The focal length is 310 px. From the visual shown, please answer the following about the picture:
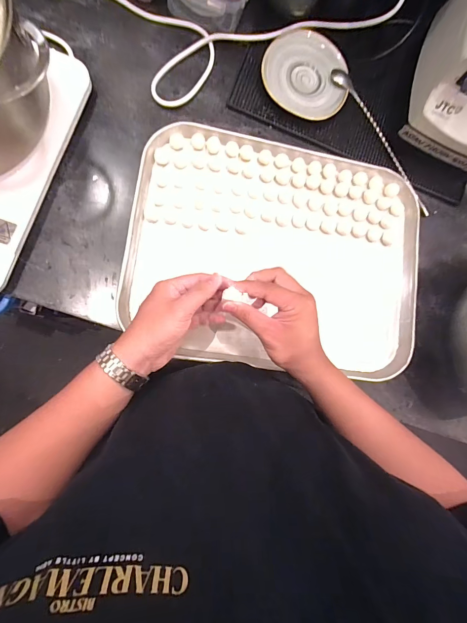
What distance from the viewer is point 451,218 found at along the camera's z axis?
56.2 centimetres

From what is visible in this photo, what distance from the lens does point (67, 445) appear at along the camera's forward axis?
1.016 ft

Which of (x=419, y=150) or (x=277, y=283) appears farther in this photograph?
(x=419, y=150)

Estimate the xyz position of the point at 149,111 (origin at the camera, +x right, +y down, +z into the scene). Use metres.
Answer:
(-0.133, -0.315, 0.496)

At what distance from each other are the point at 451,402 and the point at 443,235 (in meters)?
0.293

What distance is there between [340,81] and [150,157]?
0.344 metres

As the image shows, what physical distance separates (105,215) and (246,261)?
0.748 ft

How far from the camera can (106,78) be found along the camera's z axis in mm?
488

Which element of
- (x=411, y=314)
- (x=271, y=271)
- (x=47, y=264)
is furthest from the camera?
(x=411, y=314)

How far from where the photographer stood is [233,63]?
1.703 feet

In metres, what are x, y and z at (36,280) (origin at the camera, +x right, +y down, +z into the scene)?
(-0.282, -0.045, 0.451)

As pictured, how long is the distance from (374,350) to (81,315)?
1.526ft

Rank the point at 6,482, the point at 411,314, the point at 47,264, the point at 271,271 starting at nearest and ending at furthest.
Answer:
the point at 6,482
the point at 271,271
the point at 47,264
the point at 411,314

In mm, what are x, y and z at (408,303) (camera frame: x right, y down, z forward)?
(290, -13, 521)

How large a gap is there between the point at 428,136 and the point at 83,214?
1.802ft

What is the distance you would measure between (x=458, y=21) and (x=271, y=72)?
0.845 feet

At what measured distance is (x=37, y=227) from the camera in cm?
45.2

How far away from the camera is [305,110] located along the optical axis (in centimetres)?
52.5

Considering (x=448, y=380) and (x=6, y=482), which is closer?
(x=6, y=482)

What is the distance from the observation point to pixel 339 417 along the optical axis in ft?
1.179

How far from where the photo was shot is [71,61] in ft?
1.485

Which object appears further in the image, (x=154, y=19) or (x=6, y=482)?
(x=154, y=19)

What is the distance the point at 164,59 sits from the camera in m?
0.506
